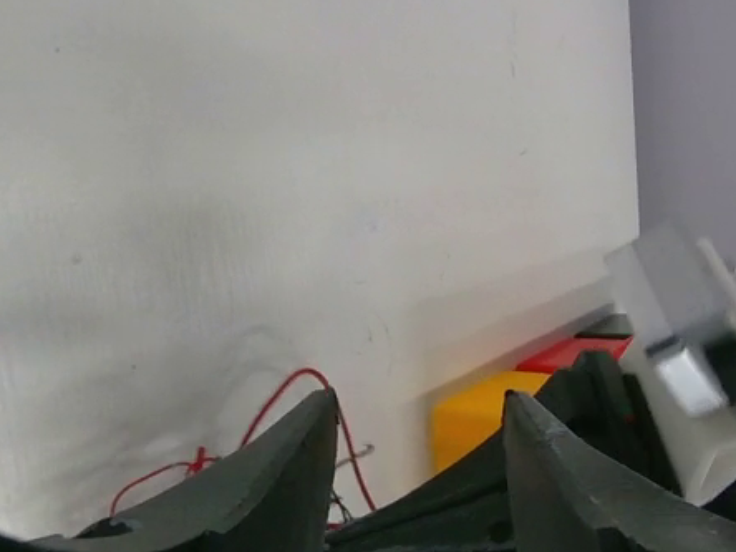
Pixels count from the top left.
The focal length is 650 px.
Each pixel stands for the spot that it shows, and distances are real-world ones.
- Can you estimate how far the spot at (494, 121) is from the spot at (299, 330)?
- 26.2 cm
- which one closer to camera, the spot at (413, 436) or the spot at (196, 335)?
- The spot at (196, 335)
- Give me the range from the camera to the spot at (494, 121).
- 52.5 cm
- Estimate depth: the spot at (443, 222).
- 47.0 cm
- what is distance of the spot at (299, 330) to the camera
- 36.5 cm
